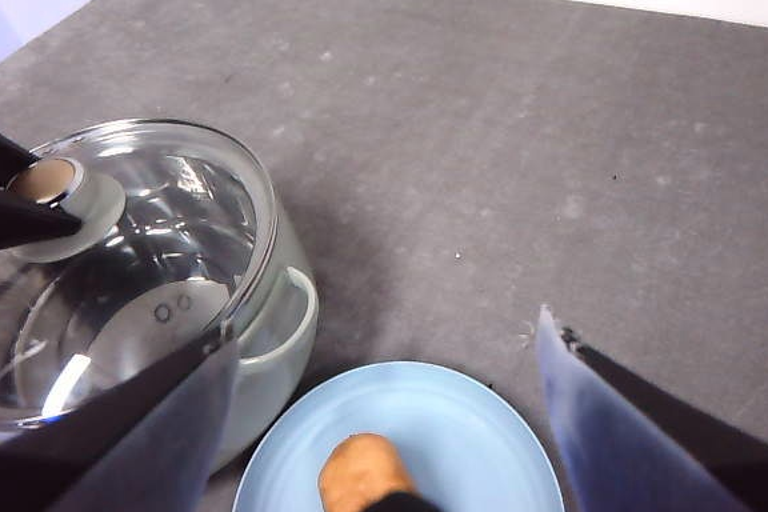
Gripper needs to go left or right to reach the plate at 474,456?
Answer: Right
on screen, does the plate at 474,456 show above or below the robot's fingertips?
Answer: Below
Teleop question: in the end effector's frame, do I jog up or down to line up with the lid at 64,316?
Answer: Down
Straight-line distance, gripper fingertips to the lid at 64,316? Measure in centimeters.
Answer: 41.7 cm
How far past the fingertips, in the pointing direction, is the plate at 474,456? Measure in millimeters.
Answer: 197 mm
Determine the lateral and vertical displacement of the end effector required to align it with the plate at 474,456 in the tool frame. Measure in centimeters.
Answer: Right: 5.5 cm, down: 21.3 cm
